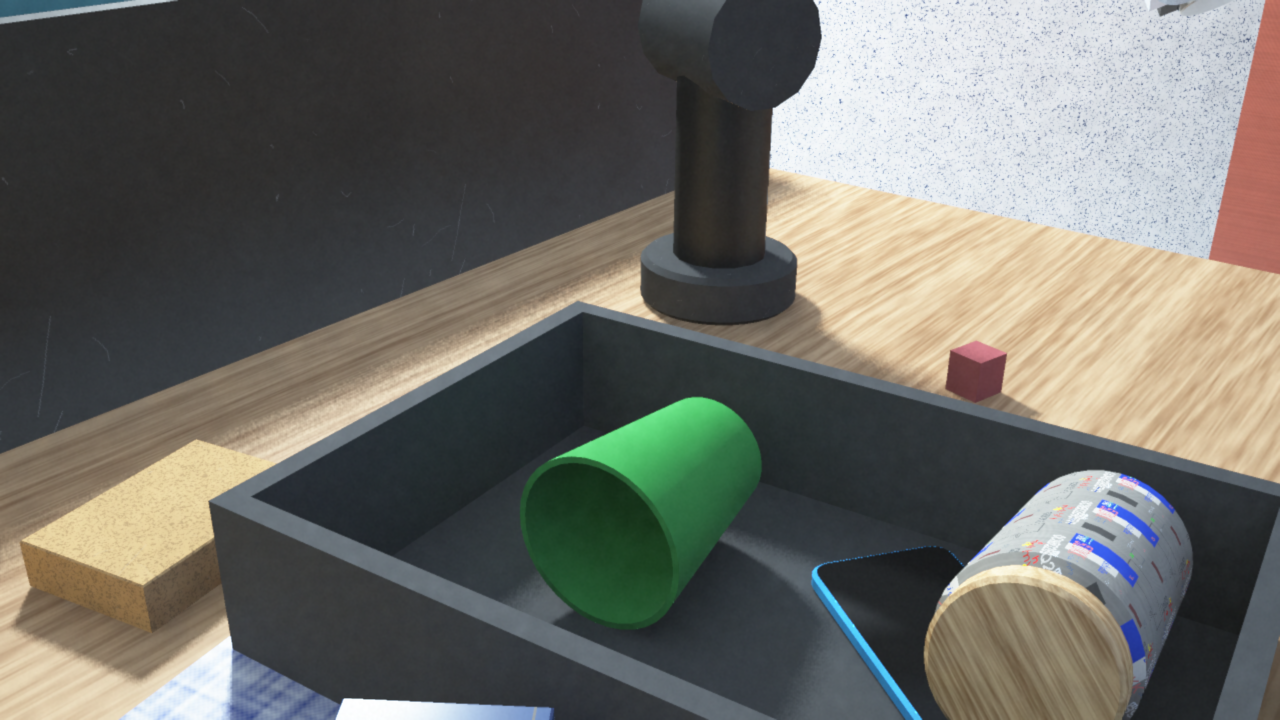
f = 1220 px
What is the distance between the camera and the jar at (x=1062, y=606)?
Answer:
40.0 cm
depth from camera for the block at (x=975, y=371)
Answer:
74.4 cm
I'm wondering how far the jar at (x=1062, y=606) is from the block at (x=975, y=371).
Answer:
35.9 cm
Compared with the box at (x=142, y=539), is the surface at (x=555, y=235) closer to the camera?
Answer:
no
Distance from camera: which is greater, the surface at (x=29, y=367) or the cup at (x=616, y=529)?
Answer:
the surface at (x=29, y=367)
The surface at (x=404, y=569) closer than 20 cm to the lens?
Answer:
no
